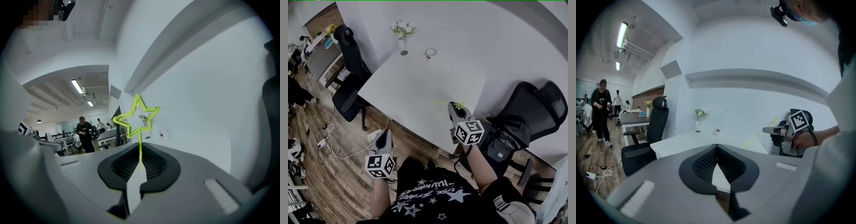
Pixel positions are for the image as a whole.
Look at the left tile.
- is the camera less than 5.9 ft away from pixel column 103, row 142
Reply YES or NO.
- NO
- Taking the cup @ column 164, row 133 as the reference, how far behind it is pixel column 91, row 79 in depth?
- 6.3 ft
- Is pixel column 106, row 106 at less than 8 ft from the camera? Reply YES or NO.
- NO
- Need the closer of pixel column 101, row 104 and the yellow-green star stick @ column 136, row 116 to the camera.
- the yellow-green star stick @ column 136, row 116
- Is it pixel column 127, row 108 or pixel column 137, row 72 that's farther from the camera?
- pixel column 127, row 108
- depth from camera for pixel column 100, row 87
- 9.2 ft
